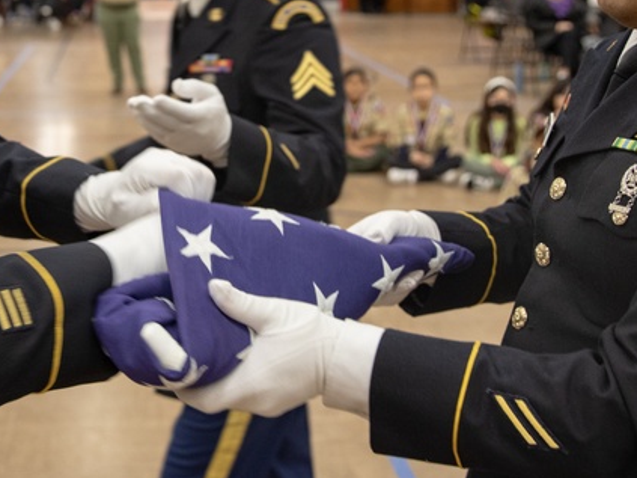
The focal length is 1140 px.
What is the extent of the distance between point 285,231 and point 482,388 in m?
0.40

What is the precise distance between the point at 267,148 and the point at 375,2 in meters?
20.5

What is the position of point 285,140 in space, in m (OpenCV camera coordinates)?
(-0.09, -0.27, 3.18)

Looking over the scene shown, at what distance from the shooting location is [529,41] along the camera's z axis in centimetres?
1626

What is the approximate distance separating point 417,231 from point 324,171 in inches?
40.9

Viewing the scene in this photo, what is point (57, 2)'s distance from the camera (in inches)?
818

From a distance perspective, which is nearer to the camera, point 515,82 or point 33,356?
point 33,356

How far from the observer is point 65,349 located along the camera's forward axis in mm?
1553

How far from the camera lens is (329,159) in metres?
3.28

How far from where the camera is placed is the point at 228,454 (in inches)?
112

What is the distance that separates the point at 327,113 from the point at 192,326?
1.90 metres

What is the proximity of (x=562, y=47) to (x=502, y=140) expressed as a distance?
4.37 m

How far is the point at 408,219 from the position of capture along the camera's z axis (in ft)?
7.25

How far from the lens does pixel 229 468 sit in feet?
9.36

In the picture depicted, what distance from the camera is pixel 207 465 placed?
2.85 m

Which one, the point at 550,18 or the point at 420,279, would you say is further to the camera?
the point at 550,18

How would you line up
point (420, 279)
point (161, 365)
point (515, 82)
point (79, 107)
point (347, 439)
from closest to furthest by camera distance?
point (161, 365)
point (420, 279)
point (347, 439)
point (79, 107)
point (515, 82)

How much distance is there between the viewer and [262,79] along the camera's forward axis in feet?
11.3

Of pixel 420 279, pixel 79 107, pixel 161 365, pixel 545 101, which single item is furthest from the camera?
pixel 79 107

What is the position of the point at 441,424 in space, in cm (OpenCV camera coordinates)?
(17, 25, 161)

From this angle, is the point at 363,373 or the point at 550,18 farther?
the point at 550,18

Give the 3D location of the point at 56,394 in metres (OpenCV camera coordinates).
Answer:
(-1.14, 0.68, 4.95)

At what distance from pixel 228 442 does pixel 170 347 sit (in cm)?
139
